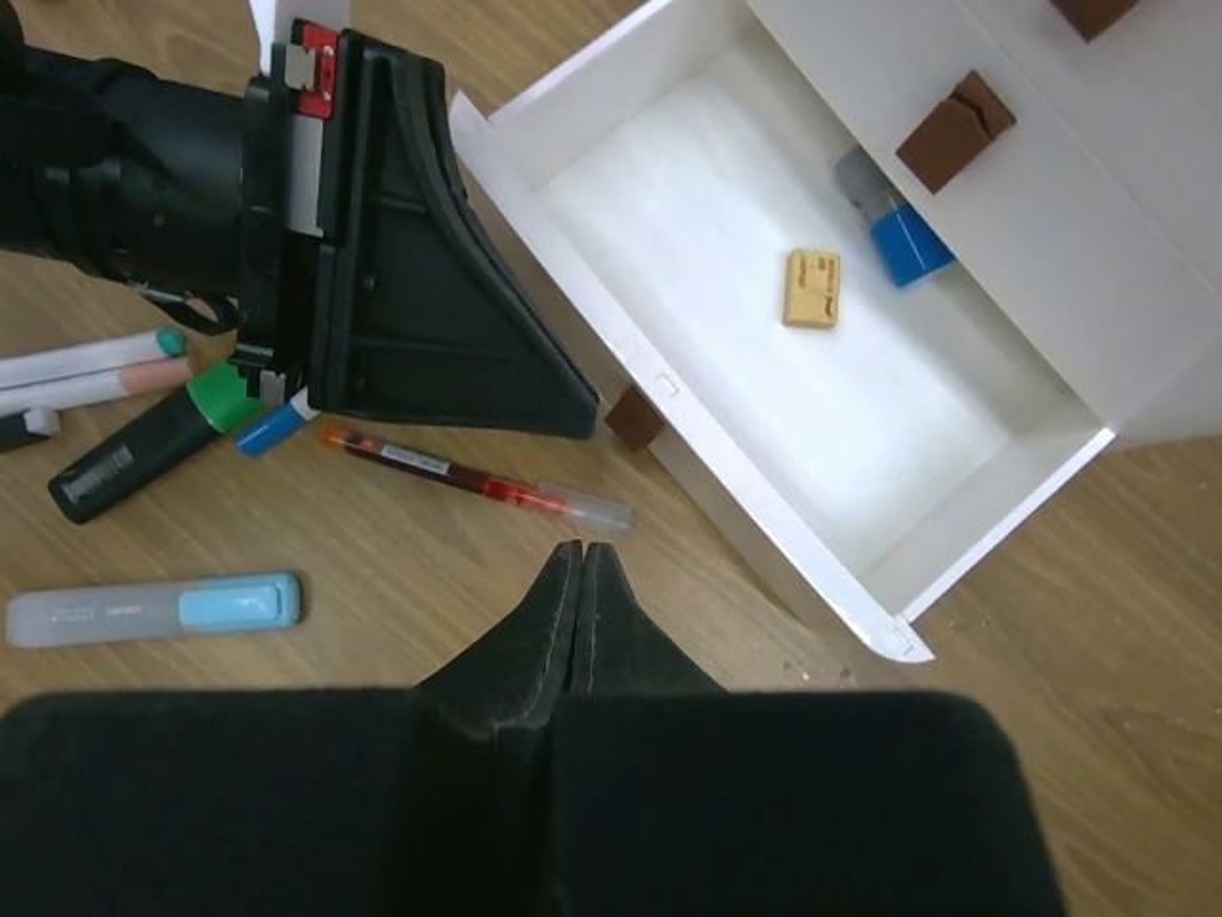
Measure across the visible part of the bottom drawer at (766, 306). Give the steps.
Real size: about 24.0 cm
Opposite edges: (561, 66), (980, 557)
Apparent size = sqrt((980 - 561)^2 + (557 - 66)^2) = 645 px
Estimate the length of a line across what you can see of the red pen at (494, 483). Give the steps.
Real size: about 14.1 cm
Opposite edges: (321, 435), (628, 521)
Apparent size = sqrt((628 - 321)^2 + (521 - 435)^2) = 319 px
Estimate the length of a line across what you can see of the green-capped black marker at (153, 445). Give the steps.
Real size: about 2.6 cm
Opposite edges: (136, 419), (169, 469)
Apparent size = sqrt((169 - 136)^2 + (469 - 419)^2) = 60 px
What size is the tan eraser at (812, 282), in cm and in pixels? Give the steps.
Real size: about 3.4 cm
Opposite edges: (809, 325), (815, 251)
Apparent size = sqrt((815 - 809)^2 + (325 - 251)^2) = 74 px
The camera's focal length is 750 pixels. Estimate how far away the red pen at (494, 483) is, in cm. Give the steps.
Depth = focal length * real size / apparent size = 750 * 14.1 / 319 = 33.2 cm
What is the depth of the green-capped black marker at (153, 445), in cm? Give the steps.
Depth = focal length * real size / apparent size = 750 * 2.6 / 60 = 32.5 cm
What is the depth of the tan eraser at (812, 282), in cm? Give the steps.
Depth = focal length * real size / apparent size = 750 * 3.4 / 74 = 34.5 cm
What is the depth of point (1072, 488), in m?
0.353
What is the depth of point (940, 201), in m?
0.267
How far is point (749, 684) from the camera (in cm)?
33.6
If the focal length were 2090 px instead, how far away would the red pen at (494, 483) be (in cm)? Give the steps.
Depth = focal length * real size / apparent size = 2090 * 14.1 / 319 = 92.4 cm
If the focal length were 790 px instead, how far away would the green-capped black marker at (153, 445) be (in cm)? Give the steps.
Depth = focal length * real size / apparent size = 790 * 2.6 / 60 = 34.2 cm
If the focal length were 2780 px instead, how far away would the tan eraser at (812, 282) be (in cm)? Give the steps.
Depth = focal length * real size / apparent size = 2780 * 3.4 / 74 = 127.7 cm
